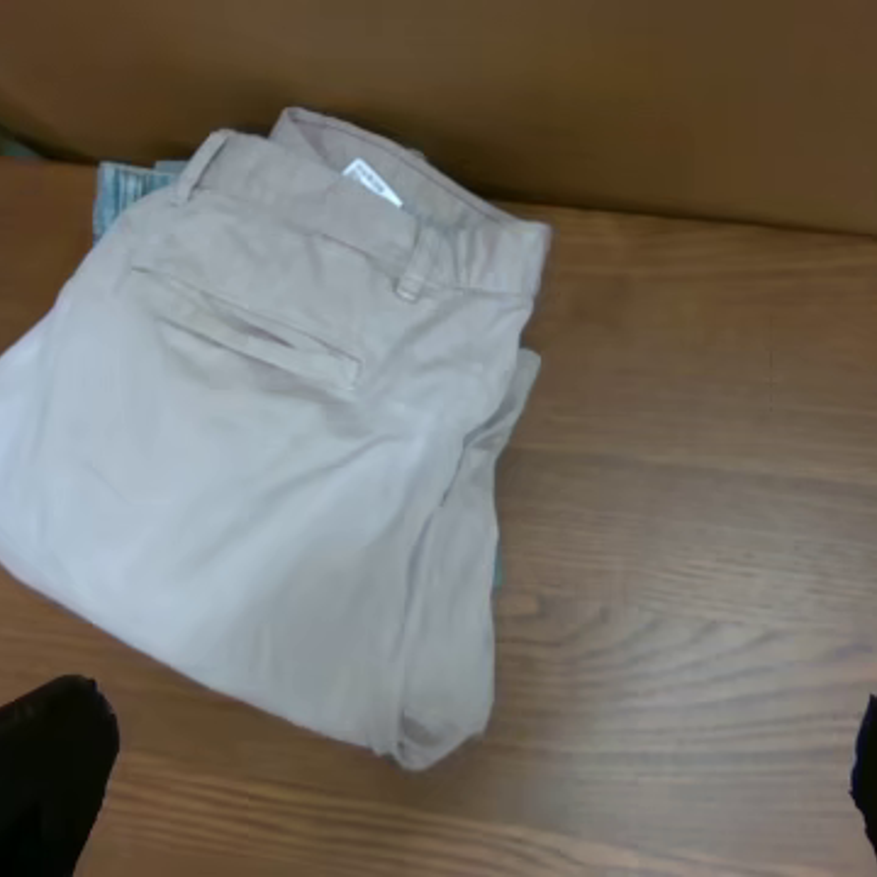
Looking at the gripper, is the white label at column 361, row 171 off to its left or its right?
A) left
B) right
A

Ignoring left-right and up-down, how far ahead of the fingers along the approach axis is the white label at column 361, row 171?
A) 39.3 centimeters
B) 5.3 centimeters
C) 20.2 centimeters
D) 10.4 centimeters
A

